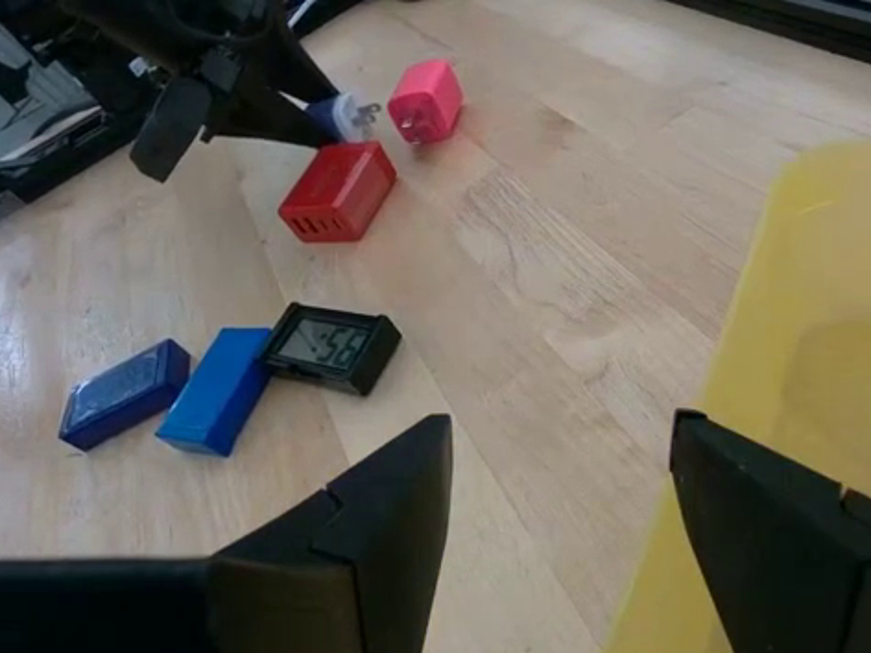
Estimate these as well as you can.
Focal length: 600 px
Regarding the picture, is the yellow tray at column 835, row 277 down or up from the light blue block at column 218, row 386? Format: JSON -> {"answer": "up"}
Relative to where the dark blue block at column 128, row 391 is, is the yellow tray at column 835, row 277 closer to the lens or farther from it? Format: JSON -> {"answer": "closer"}
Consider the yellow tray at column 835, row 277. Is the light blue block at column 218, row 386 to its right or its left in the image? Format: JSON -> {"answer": "left"}
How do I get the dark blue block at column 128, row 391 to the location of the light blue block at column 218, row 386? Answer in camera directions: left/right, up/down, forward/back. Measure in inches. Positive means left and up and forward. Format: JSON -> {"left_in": -2.2, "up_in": 0.2, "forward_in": -0.8}
